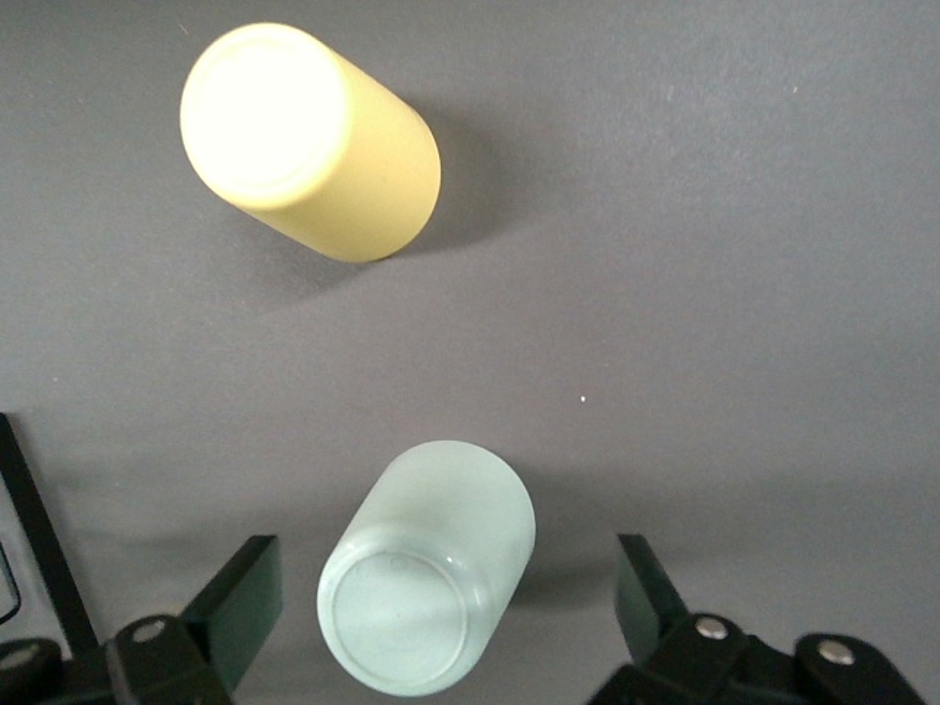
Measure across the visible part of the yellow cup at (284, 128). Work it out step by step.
True span ≈ 10.2 cm
Edges: (193, 67), (426, 223)
Span in the image = √((426 - 193)² + (223 - 67)²) = 280 px
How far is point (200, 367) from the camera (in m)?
0.268
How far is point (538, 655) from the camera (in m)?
0.256
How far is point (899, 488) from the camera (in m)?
0.230
